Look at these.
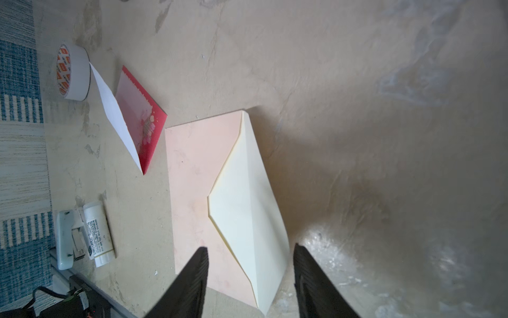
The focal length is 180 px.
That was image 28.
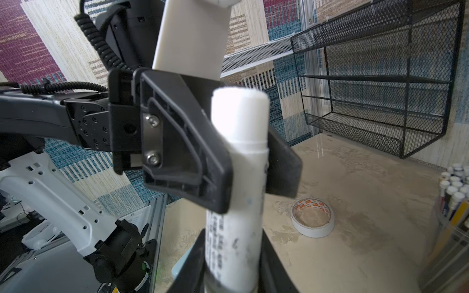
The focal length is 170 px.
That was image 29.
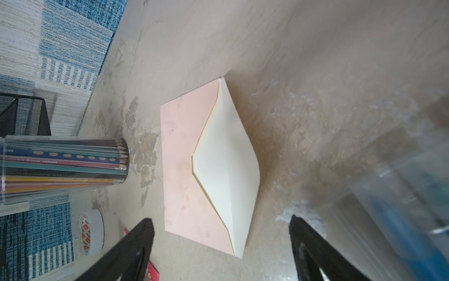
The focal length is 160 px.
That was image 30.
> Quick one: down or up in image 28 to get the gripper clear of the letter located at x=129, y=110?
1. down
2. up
1.
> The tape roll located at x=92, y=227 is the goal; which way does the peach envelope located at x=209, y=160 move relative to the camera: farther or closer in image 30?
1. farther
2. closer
1.
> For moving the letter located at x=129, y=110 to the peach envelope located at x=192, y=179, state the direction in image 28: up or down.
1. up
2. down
2.
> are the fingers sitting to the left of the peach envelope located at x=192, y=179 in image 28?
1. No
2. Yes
1.
